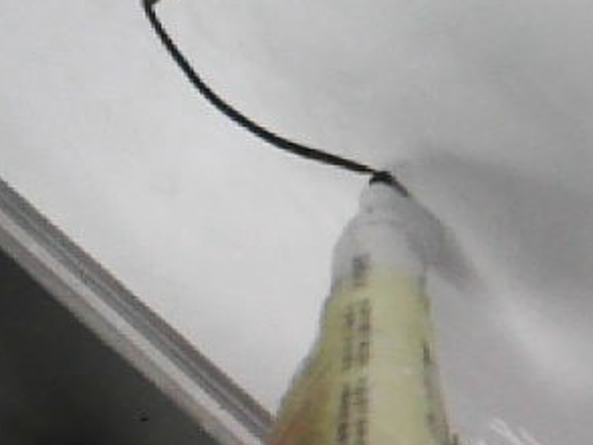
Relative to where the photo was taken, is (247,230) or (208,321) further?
(208,321)

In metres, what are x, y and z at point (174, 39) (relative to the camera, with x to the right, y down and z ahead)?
(-0.024, -0.037, 0.206)

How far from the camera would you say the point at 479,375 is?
18.9cm

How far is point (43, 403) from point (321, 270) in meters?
1.024

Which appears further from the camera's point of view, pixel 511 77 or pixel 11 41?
pixel 11 41

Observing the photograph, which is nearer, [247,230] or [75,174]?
[247,230]

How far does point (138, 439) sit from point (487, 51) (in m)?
1.031

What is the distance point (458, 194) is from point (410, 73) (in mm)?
23

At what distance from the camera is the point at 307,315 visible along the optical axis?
21.6 centimetres

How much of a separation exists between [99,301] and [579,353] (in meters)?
0.139

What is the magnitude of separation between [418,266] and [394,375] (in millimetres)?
29

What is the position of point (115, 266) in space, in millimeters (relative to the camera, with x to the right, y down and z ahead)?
(-46, 12, 259)

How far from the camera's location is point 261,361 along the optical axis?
0.771 ft

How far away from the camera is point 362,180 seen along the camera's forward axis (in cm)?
18.8

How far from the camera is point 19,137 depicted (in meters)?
0.261

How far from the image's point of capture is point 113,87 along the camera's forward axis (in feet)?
0.741

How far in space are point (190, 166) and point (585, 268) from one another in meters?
0.095

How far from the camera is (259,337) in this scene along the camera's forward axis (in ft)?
0.759

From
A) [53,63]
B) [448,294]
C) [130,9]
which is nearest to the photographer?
[448,294]

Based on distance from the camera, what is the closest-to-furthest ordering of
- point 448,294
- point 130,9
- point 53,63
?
point 448,294
point 130,9
point 53,63

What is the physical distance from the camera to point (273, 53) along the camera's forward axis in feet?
0.620

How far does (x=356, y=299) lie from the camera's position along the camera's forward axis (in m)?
0.143

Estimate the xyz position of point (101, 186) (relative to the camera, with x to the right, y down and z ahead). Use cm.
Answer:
(-4.7, -0.9, 24.6)
